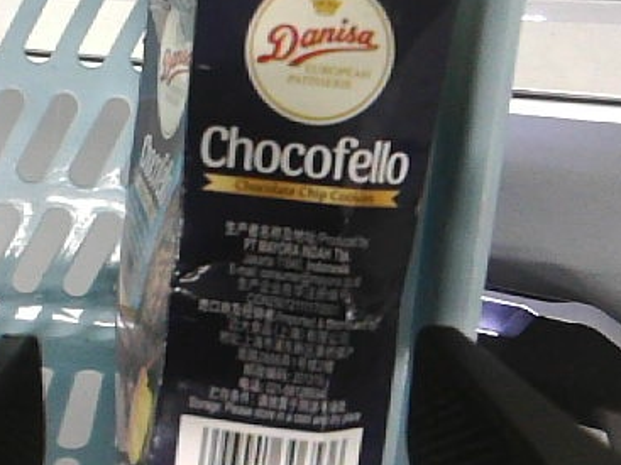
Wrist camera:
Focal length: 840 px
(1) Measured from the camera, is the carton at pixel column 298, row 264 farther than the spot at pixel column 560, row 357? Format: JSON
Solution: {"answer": false}
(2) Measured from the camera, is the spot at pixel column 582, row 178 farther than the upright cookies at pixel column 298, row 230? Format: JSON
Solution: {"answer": true}
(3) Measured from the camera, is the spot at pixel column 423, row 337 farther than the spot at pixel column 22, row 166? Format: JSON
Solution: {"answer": false}
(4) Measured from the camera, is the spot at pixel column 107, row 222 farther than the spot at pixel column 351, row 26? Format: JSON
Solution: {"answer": true}
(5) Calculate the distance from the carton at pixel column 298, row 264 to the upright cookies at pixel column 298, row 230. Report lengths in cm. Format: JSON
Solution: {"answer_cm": 0.5}
